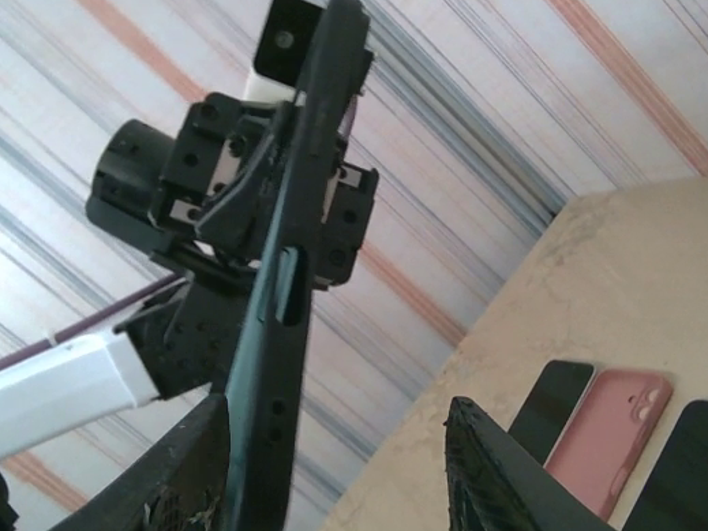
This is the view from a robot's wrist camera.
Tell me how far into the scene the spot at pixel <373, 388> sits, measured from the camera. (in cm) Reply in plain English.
Somewhere near 83.0 centimeters.
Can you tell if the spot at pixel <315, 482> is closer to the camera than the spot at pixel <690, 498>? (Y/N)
N
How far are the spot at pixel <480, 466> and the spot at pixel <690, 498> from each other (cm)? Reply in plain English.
It's about 38.0 centimeters.
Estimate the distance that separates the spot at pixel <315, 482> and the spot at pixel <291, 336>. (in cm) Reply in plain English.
Just about 76.5 centimeters.
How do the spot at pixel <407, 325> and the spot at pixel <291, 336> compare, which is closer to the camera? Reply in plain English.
The spot at pixel <291, 336>.
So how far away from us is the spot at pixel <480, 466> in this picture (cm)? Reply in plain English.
Estimated at 8.1 centimeters.
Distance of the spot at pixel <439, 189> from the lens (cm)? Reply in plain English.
Depth: 85.1 centimeters.
